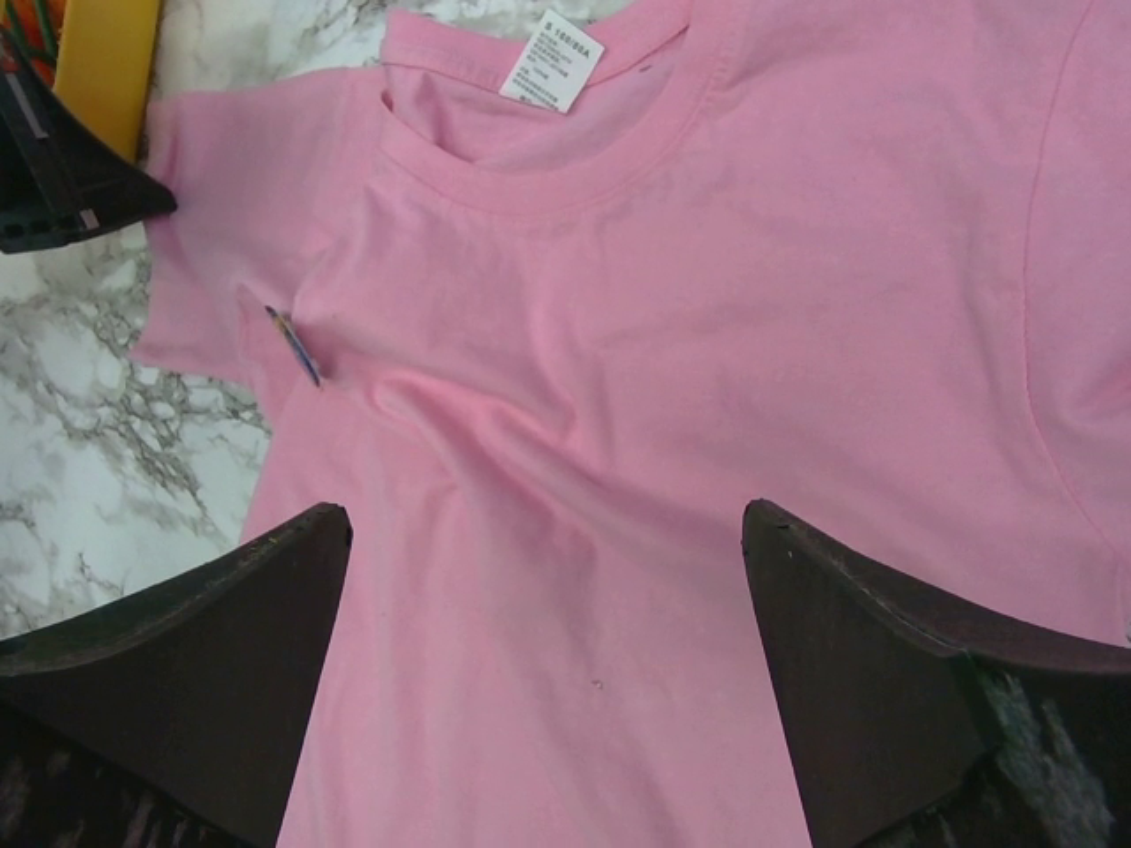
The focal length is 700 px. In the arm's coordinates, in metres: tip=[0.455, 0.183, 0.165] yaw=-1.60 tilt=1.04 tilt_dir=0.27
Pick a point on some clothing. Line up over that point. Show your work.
Clothing: pixel (806, 265)
Spot straight below the gripper: (717, 508)
Error right in the picture ≈ 0.039 m
Error up in the picture ≈ 0.091 m
Picture right, in the arm's axes = (cos(yaw), sin(yaw)) = (cos(-1.60), sin(-1.60)) = (-0.029, -1.000)
Picture up, in the arm's axes = (-sin(yaw), cos(yaw)) = (1.000, -0.029)
Move = error right * picture right + error up * picture up = 0.039 * (-0.029, -1.000) + 0.091 * (1.000, -0.029) = (0.090, -0.042) m
Goal = tip + move = (0.455, 0.183) + (0.090, -0.042) = (0.545, 0.141) m
Distance to move = sqrt(0.090^2 + (-0.042)^2) = 0.099 m
Lined up to begin with (within 0.02 m)? 0.099 >= 0.02, so no
